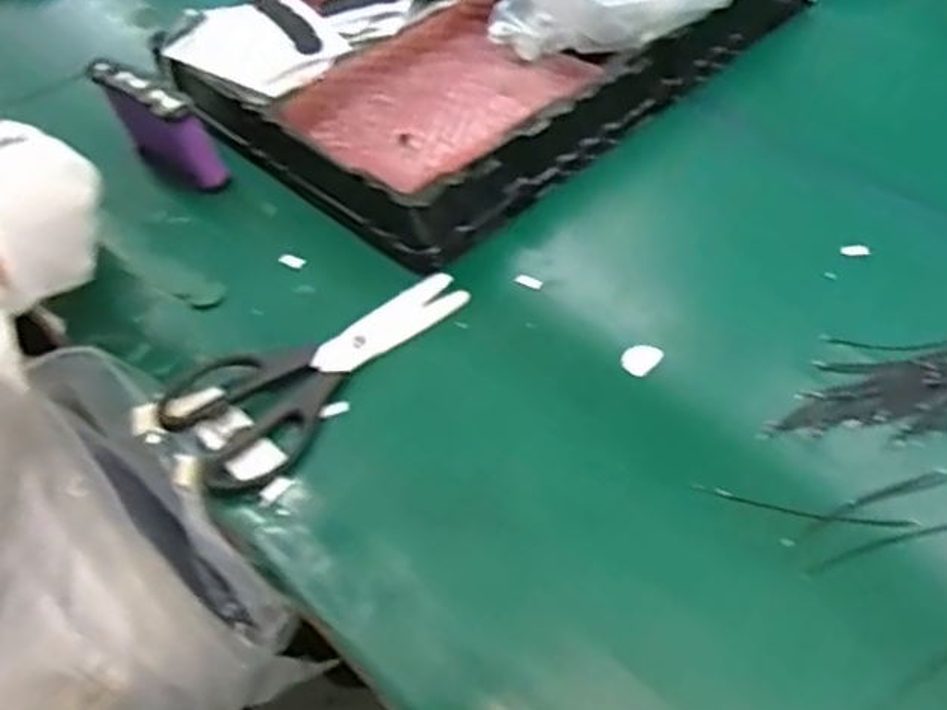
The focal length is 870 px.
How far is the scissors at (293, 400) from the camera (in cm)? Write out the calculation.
Edges: (198, 480), (465, 290)
Actual size across the line of sight ≈ 19.9 cm
Apparent size = √((465 - 198)² + (480 - 290)²) = 328 px
Distance = focal length · actual size / apparent size = 870 · 19.9 / 328 = 52.8 cm
